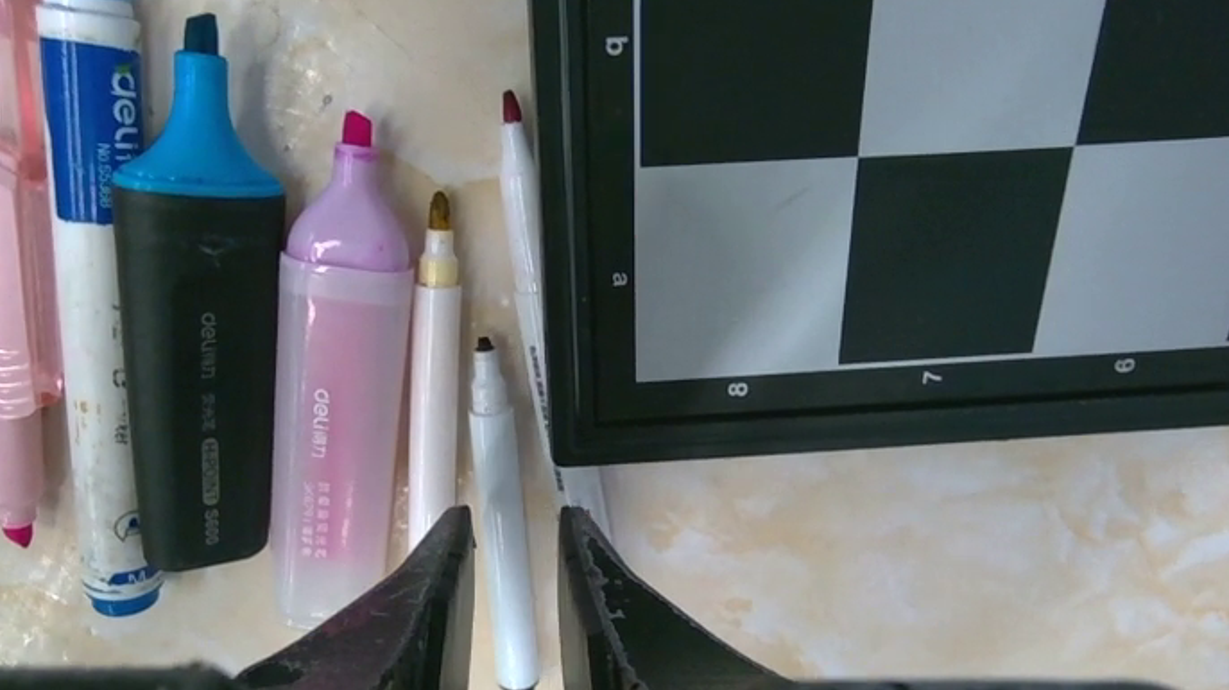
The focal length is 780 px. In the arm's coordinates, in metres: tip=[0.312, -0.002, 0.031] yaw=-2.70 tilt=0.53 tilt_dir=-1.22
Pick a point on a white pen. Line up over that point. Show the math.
White pen: pixel (491, 420)
Where the gripper would land: (514, 486)
Error right in the picture ≈ -0.005 m
Error up in the picture ≈ 0.016 m
Picture right, in the arm's axes = (cos(yaw), sin(yaw)) = (cos(-2.70), sin(-2.70)) = (-0.904, -0.427)
Picture up, in the arm's axes = (-sin(yaw), cos(yaw)) = (0.427, -0.904)
Move = error right * picture right + error up * picture up = -0.005 * (-0.904, -0.427) + 0.016 * (0.427, -0.904) = (0.011, -0.012) m
Target = tip + move = (0.312, -0.002) + (0.011, -0.012) = (0.323, -0.014) m
Length of the move = sqrt(0.011^2 + (-0.012)^2) = 0.016 m
Lined up before moving (within 0.02 m)? 0.016 < 0.02, so yes
